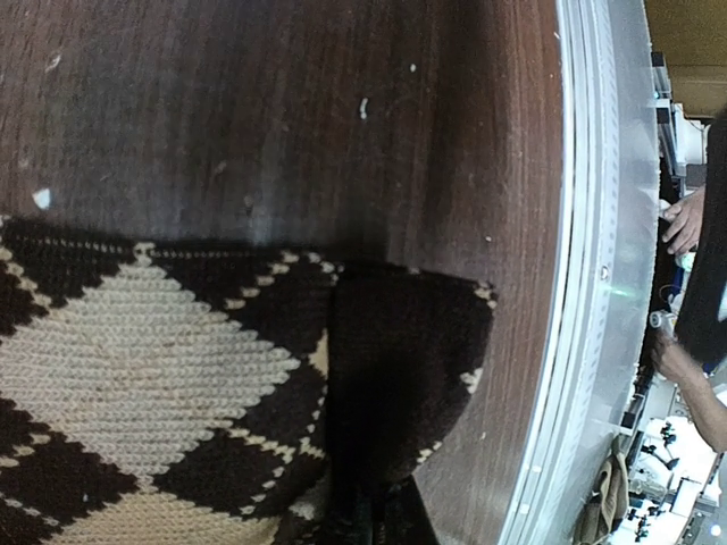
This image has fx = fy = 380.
depth to the sock at [126, 363] - 50 millimetres.
depth to the surface at [540, 271] - 167 millimetres.
depth to the surface at [553, 83] - 160 millimetres.
depth to the surface at [142, 122] - 52 millimetres.
depth to the surface at [534, 353] - 177 millimetres.
